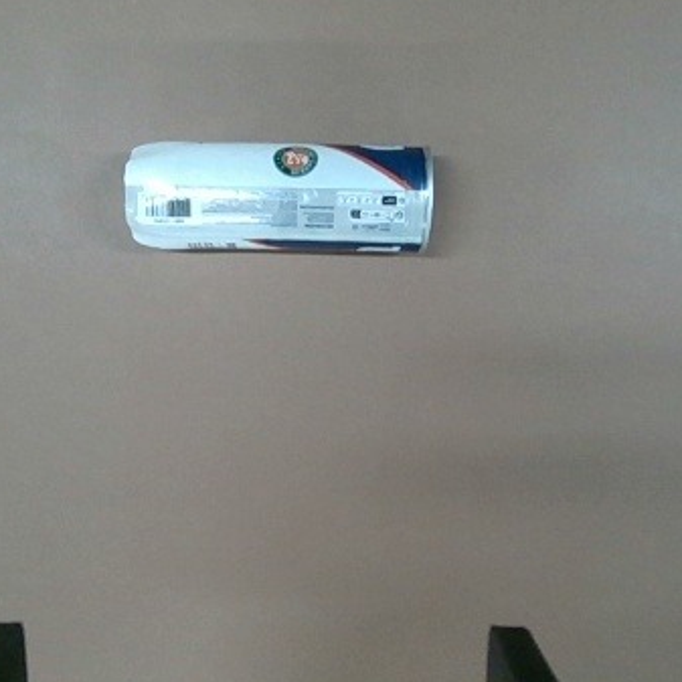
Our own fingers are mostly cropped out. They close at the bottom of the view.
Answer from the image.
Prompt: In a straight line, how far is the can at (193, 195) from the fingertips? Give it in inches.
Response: About 16.3 inches.

